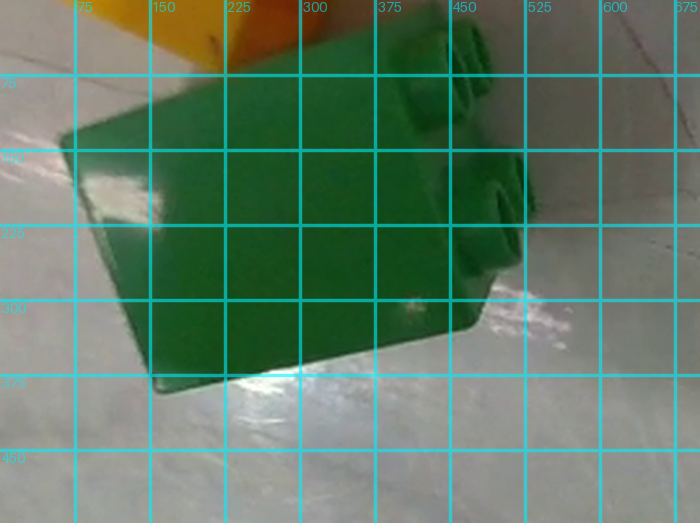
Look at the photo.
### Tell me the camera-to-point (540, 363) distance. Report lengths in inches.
5.4 inches

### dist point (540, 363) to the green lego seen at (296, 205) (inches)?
1.9 inches

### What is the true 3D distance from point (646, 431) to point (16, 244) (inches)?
3.7 inches

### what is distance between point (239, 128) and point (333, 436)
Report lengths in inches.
2.4 inches

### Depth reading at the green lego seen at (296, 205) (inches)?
4.0 inches

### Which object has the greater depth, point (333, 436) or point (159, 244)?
Point (333, 436)

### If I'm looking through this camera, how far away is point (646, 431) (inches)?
5.3 inches

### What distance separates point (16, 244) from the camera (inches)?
6.0 inches

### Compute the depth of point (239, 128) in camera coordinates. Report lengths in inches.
4.0 inches

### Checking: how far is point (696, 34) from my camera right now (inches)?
4.6 inches

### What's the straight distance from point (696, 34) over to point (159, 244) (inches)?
2.6 inches

